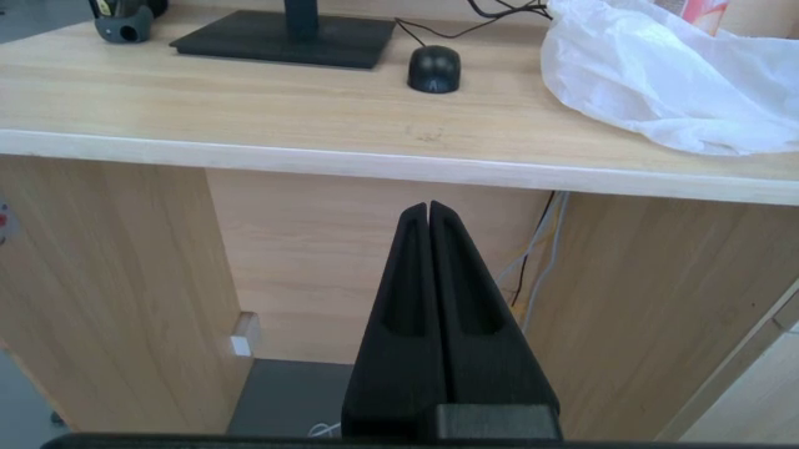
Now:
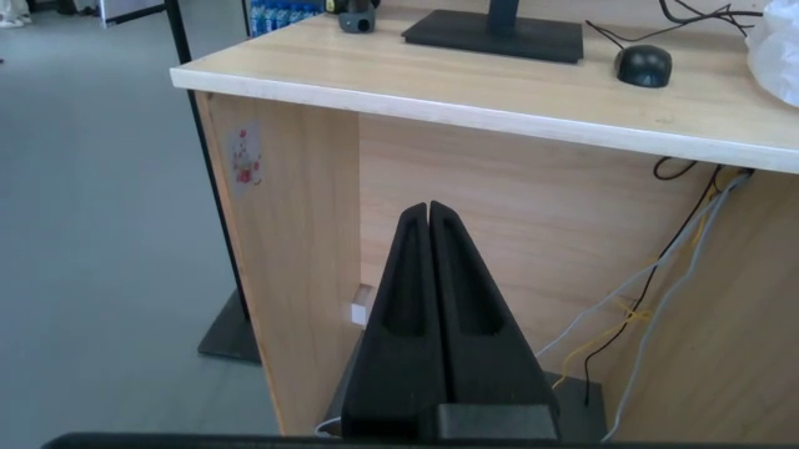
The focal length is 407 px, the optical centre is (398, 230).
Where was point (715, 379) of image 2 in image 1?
[580, 365]
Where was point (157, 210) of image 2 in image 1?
hidden
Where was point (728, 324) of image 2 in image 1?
[584, 311]
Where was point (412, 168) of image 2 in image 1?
[267, 184]
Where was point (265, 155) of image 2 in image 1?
[16, 205]
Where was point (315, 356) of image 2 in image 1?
[178, 404]
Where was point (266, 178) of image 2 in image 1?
[28, 233]
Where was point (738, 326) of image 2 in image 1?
[591, 312]
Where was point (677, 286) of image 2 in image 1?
[545, 275]
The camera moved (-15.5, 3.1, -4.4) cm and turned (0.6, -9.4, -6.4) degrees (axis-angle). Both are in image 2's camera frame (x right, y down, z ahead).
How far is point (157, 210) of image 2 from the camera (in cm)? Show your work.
In image 1: hidden, so can't triangulate
Estimated depth ≈ 175.0 cm
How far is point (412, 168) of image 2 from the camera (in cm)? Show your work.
In image 1: (267, 184)
Lens distortion: small
Corrected for the turn = (267, 184) rotated by (-0.6, 9.4, 6.4) degrees = (343, 180)
Parallax in x = 343 − 412 = -69 px
Pixels from centre = 343 − 398 = -55 px
Depth = (focal length × move right − pixels from centre × move ahead) ÷ parallax = (407 × (-15.5) − (-55) × (-4.4)) ÷ (-69) = (-6308.5 − 242) ÷ (-69) = -6550.5 ÷ (-69) = 94.9 cm
